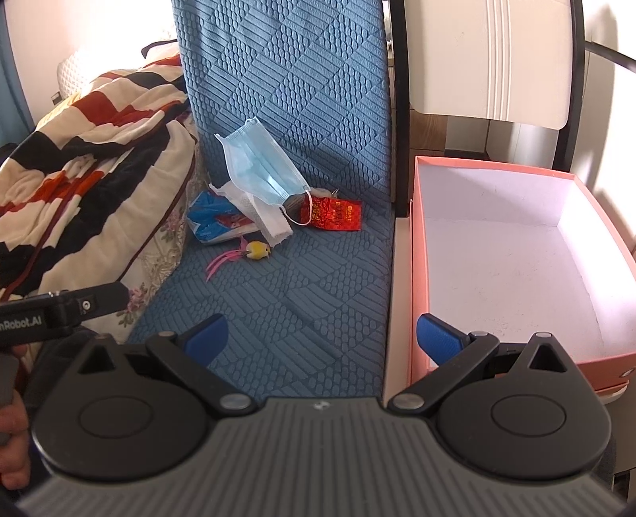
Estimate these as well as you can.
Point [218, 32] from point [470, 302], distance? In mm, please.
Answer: Close to 577 millimetres.
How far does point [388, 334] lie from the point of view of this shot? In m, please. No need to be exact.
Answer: It's roughly 0.35 metres from the lens.
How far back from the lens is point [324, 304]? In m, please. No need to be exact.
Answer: It's 0.39 metres away.
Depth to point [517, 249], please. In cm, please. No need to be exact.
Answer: It's 41 centimetres away.
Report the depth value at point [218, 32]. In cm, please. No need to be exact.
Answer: Roughly 38 centimetres from the viewpoint.
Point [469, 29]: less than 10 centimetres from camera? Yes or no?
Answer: no
